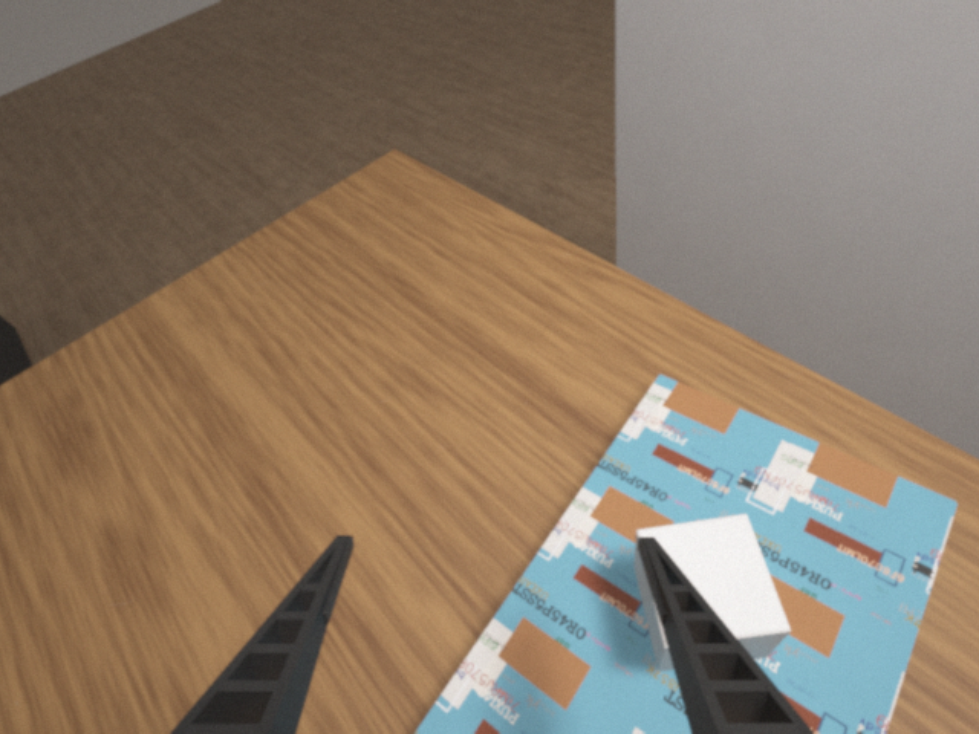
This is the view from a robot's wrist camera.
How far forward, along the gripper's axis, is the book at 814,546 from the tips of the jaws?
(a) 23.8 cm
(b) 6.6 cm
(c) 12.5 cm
(b) 6.6 cm
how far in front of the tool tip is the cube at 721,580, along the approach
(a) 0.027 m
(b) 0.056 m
(a) 0.027 m
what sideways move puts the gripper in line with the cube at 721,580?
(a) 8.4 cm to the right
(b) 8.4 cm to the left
(a) 8.4 cm to the right
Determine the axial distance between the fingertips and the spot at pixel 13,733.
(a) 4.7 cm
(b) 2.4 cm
(a) 4.7 cm
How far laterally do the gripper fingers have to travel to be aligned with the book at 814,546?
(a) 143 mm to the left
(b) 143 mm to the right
(b) 143 mm to the right
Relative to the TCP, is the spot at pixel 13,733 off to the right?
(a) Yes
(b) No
(b) No
